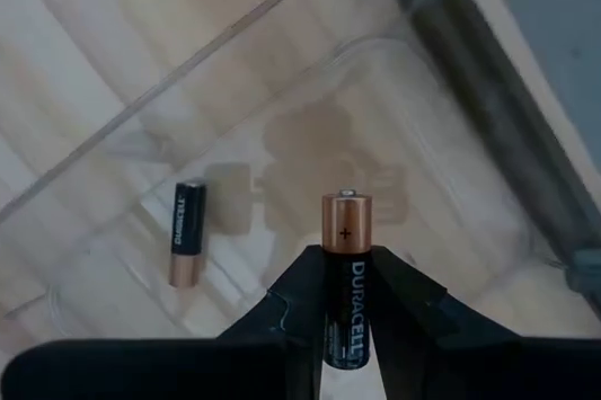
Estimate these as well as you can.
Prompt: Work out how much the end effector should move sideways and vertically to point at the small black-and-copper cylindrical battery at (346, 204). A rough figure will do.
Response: 0 mm to the right / 21 mm up

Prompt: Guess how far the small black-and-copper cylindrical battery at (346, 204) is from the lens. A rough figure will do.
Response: 95 mm

